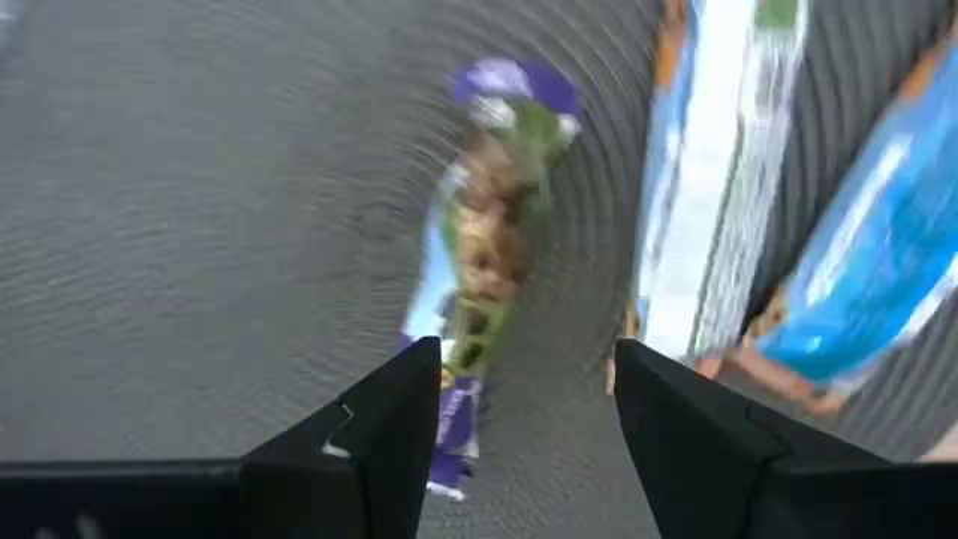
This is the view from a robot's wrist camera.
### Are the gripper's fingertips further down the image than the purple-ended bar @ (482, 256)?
Yes.

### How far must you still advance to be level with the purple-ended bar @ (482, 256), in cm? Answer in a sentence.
Ignoring sideways offset, the purple-ended bar @ (482, 256) is ahead of the fingertips along the gripper's axis by 3.1 cm.

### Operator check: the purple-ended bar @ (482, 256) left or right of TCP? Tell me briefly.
The purple-ended bar @ (482, 256) lies to the gripper's left.

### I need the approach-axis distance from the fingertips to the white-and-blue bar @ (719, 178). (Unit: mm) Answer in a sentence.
Depth-wise, along the approach, the white-and-blue bar @ (719, 178) lies in front of the fingers by 25 mm.

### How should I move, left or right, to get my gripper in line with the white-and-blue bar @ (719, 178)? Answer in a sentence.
For alignment with the white-and-blue bar @ (719, 178), the direction of travel is right.

